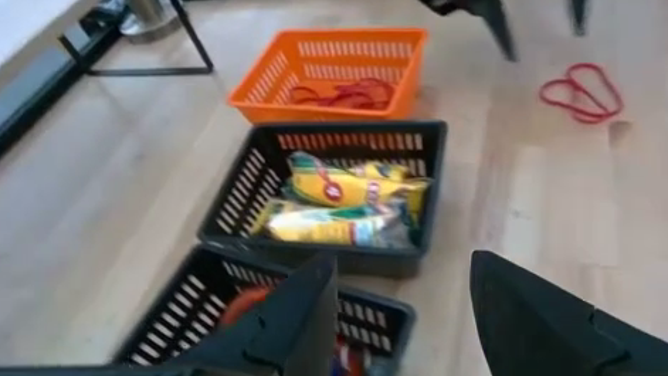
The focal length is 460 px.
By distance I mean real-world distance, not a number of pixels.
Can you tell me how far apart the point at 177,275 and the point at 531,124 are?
289 mm

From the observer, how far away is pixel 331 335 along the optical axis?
92mm

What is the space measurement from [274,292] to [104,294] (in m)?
0.341

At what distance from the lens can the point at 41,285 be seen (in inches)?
15.59

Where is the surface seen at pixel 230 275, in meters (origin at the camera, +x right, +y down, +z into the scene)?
(-0.068, 0.058, 0.309)

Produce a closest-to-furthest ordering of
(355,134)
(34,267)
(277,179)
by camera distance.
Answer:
1. (355,134)
2. (277,179)
3. (34,267)

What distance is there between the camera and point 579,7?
334mm

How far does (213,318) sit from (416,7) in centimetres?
40.8

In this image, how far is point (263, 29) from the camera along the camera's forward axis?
1.943 ft

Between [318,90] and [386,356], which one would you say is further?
[318,90]

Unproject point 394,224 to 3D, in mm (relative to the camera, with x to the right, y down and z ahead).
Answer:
(36, 21, 267)

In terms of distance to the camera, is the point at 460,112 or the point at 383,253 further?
the point at 460,112

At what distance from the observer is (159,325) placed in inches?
11.21

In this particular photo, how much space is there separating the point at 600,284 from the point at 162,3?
67.0 cm

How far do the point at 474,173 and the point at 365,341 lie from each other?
15.5 centimetres

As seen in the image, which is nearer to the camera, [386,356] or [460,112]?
[386,356]

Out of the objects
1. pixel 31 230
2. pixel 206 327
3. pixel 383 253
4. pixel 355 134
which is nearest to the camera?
pixel 383 253

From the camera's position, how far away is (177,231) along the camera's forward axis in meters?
0.395

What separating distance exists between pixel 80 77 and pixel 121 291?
0.400 metres

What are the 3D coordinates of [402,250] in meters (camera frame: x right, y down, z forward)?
(0.038, 0.035, 0.256)

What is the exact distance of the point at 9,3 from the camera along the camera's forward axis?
43.9cm

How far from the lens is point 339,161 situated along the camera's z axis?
1.200 feet

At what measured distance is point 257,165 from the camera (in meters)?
0.365
